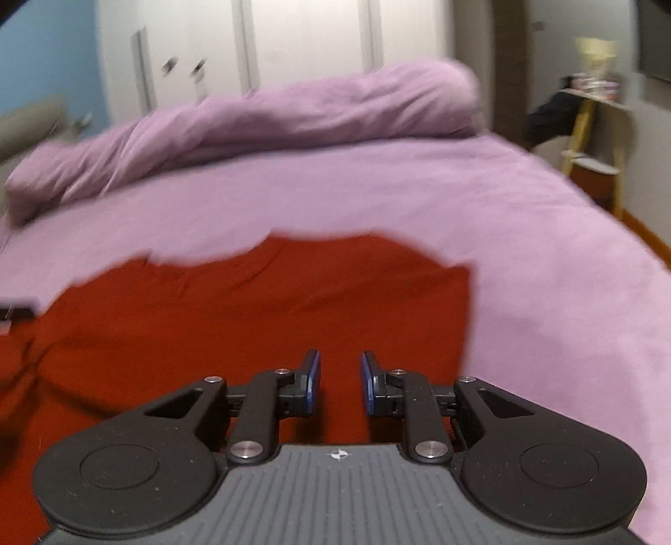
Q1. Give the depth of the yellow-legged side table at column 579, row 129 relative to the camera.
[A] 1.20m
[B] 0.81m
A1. [A] 1.20m

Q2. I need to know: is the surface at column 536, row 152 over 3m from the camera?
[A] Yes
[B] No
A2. [B] No

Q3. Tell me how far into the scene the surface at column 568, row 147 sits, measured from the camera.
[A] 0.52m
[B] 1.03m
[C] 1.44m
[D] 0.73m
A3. [C] 1.44m

